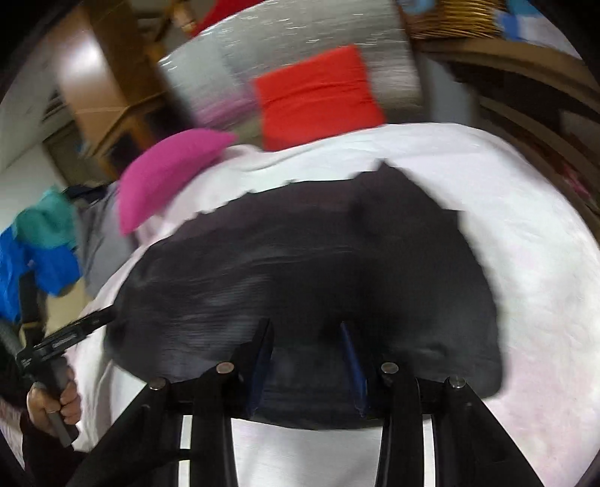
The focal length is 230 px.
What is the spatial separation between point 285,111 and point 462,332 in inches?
29.93

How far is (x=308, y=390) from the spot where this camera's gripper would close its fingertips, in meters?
0.049

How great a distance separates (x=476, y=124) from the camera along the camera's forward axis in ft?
1.992

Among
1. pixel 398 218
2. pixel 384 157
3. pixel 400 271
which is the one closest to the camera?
pixel 400 271

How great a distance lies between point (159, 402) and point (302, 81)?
859mm

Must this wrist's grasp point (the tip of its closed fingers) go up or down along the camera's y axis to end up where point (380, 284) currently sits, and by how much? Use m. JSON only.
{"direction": "up", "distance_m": 0.021}

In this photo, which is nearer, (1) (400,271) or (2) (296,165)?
(1) (400,271)

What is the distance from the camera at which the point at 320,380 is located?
13.7 cm

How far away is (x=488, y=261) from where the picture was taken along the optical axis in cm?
18.5

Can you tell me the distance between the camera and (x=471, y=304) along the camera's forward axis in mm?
118

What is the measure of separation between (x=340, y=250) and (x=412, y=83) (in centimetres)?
84.4

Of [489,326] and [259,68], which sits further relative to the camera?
[259,68]

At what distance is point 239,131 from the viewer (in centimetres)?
86.9

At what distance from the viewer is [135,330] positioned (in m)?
0.216

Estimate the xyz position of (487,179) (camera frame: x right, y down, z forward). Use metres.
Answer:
(0.286, -0.131, 0.256)

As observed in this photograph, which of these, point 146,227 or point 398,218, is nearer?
point 398,218

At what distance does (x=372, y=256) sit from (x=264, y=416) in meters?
0.148

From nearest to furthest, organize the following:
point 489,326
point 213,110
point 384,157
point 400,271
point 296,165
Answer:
point 489,326 < point 400,271 < point 384,157 < point 296,165 < point 213,110

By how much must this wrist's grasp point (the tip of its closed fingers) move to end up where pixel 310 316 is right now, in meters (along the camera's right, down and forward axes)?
(0.004, 0.002, 0.037)

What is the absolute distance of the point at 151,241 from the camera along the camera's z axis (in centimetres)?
58.9

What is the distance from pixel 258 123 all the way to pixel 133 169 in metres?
0.560

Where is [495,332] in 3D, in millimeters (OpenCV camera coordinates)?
(124, 45, 105)

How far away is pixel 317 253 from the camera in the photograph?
204 mm

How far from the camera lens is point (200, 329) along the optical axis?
7.38 inches

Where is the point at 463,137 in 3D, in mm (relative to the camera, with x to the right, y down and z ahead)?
(361, -285, 368)

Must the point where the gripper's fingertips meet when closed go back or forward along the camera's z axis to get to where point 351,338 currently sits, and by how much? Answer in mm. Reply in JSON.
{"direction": "back", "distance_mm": 26}

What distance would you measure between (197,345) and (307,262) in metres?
0.123
